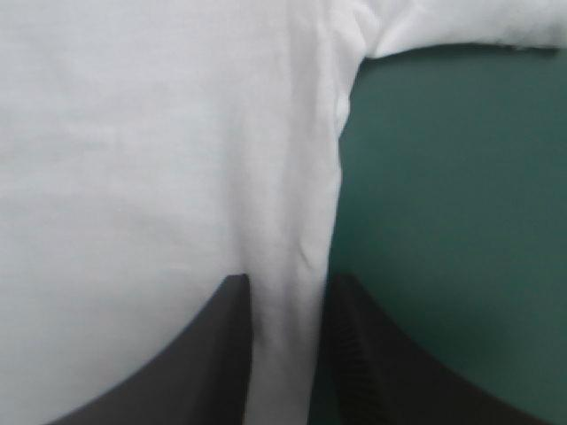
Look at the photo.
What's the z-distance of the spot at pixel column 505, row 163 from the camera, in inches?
It's 5.0 in away.
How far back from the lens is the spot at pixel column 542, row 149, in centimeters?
The camera is 12.6 cm from the spot at pixel column 542, row 149.
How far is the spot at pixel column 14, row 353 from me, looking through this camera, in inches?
It's roughly 5.2 in from the lens.
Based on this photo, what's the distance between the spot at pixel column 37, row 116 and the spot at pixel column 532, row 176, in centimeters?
About 14.8 cm, straight-line.
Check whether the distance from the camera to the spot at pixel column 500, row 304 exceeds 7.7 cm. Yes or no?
yes
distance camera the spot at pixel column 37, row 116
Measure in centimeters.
Around 13.6 cm.
